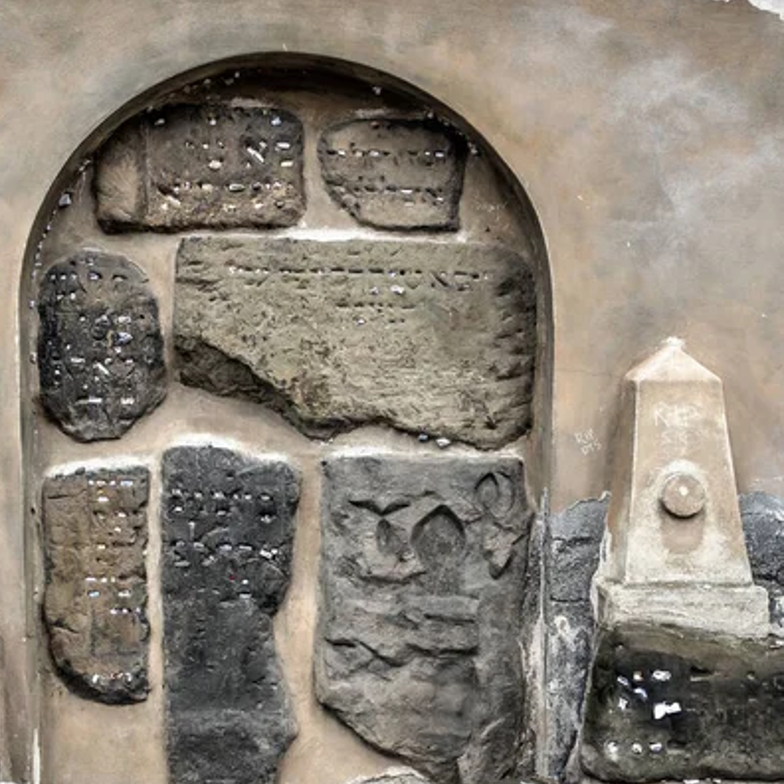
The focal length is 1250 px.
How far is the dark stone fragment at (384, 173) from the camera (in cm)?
256.2
